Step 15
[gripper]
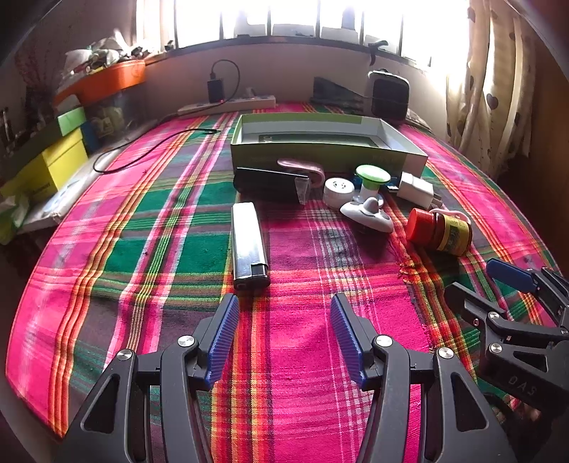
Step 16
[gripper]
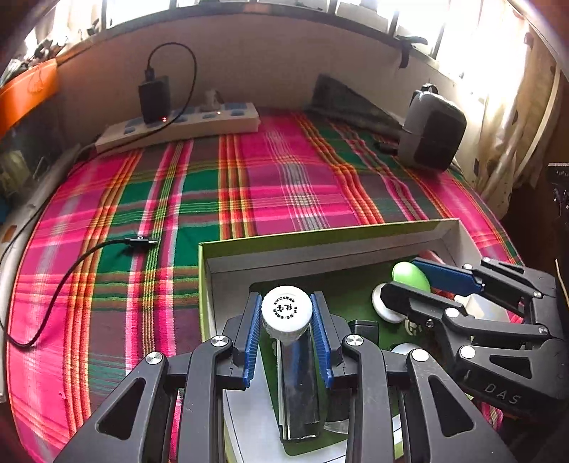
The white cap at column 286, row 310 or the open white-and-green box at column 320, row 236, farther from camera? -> open white-and-green box
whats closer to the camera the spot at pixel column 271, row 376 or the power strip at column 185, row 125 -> spot at pixel column 271, row 376
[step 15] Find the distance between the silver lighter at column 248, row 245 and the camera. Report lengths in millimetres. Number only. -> 146
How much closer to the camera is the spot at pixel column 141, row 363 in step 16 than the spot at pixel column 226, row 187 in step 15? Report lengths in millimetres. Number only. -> 155
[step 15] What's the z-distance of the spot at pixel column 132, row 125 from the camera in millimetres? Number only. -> 457
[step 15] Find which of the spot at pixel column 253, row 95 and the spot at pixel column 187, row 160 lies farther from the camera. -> spot at pixel column 253, row 95
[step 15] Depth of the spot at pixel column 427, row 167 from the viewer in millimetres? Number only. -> 272
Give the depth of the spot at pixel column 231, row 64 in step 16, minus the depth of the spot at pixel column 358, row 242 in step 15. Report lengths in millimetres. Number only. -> 112
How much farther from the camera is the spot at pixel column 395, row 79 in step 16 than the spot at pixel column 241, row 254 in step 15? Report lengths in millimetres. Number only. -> 185
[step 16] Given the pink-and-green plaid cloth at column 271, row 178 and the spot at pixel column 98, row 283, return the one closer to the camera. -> spot at pixel column 98, row 283
